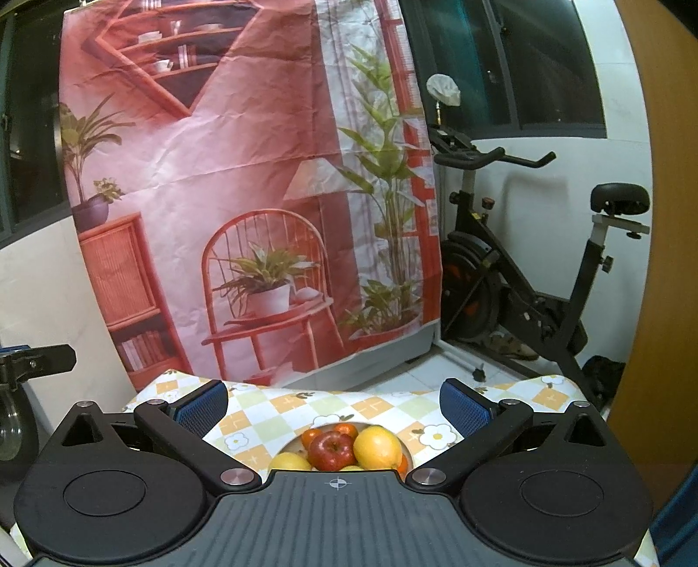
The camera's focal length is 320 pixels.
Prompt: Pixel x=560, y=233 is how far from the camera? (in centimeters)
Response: Around 109.7 centimeters.

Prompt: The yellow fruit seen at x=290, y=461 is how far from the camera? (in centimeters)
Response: Around 38.4 centimeters.

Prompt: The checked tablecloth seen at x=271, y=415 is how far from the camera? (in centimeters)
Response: Around 56.4 centimeters.

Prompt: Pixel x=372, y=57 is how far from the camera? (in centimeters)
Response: Around 93.6 centimeters.

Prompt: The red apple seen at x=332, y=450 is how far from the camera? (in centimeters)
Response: Around 39.3 centimeters.

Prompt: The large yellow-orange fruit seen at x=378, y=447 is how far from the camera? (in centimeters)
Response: Around 36.4 centimeters.

